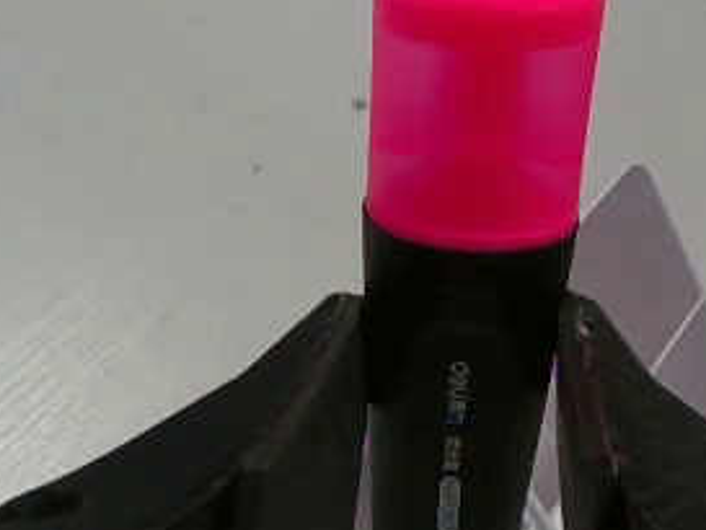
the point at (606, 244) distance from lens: 0.308 meters.
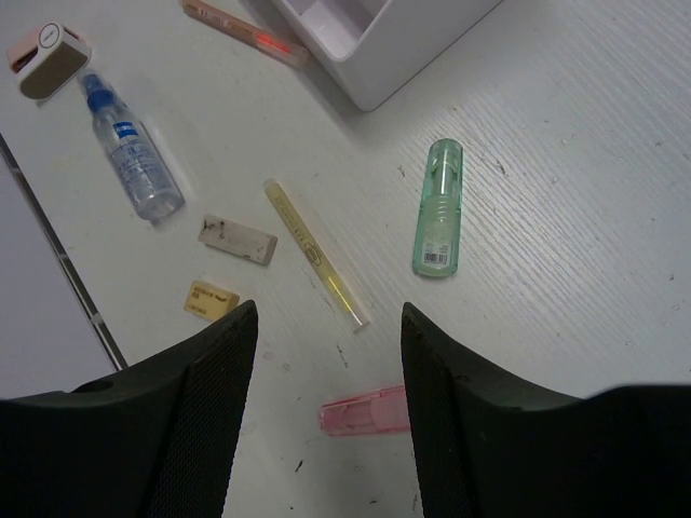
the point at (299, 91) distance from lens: 0.299 meters.
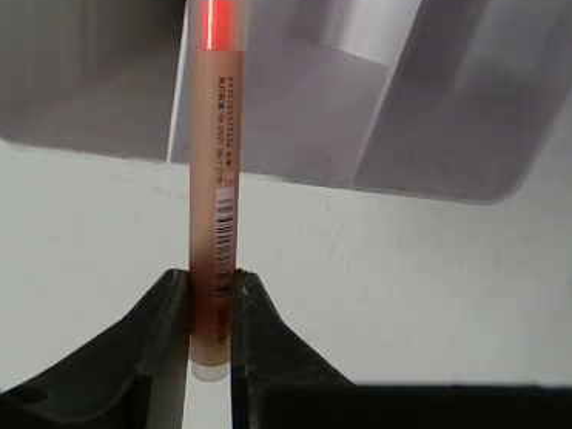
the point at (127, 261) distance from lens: 0.383 meters.
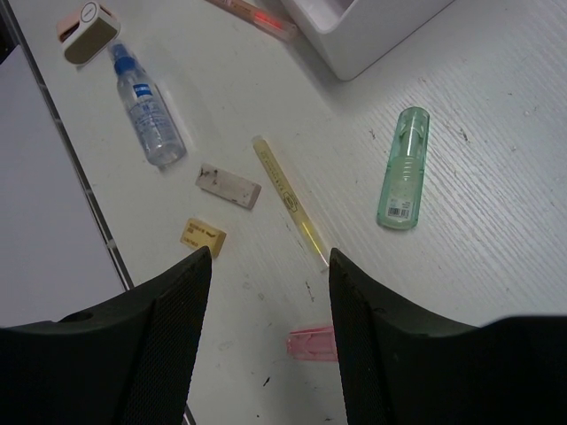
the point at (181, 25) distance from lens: 0.328 meters.
